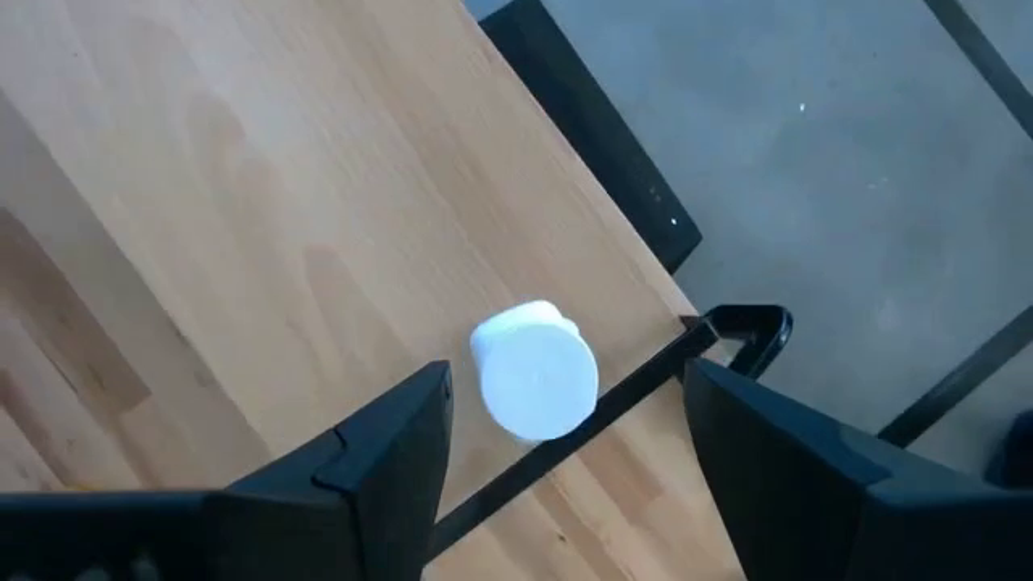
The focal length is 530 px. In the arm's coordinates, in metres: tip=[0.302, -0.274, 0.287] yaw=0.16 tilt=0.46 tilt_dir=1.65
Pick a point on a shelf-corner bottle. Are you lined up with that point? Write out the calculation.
Shelf-corner bottle: pixel (536, 370)
Where the gripper would land: (551, 366)
Offset right in the image ≈ -0.005 m
Offset up in the image ≈ -0.001 m
Image right, in the arm's axes = (cos(yaw), sin(yaw)) = (cos(0.16), sin(0.16)) = (0.987, 0.159)
Image up, in the arm's axes = (-sin(yaw), cos(yaw)) = (-0.159, 0.987)
Move = offset right × image right + offset up × image up = -0.005 × (0.987, 0.159) + (-0.001) × (-0.159, 0.987) = (-0.005, -0.002) m
Target = tip + move = (0.302, -0.274) + (-0.005, -0.002) = (0.297, -0.276) m
Distance to move = √((-0.005)² + (-0.002)²) = 0.005 m
Lined up (within 0.02 m)? 0.005 < 0.02, so yes
